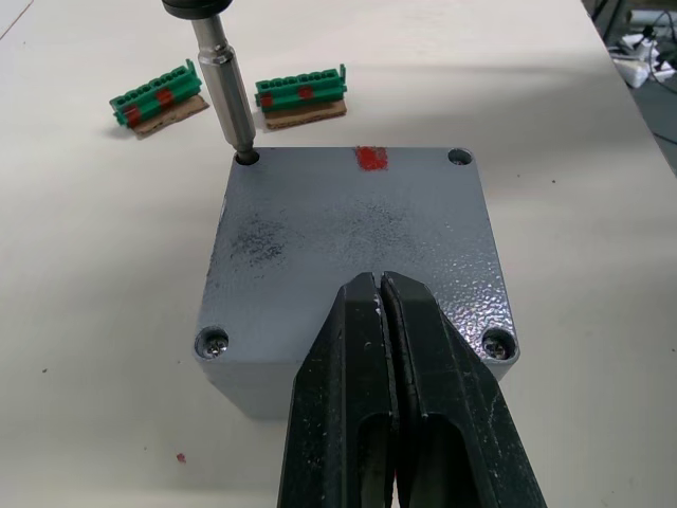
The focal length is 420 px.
[INFO] camera-to-surface at (x=545, y=192) distance: 0.182m
[INFO] range to the surface at (x=374, y=204): 0.116m
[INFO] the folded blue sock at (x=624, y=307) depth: No folded blue sock in view
[INFO] the grey lid at (x=348, y=229) camera range: 0.111m
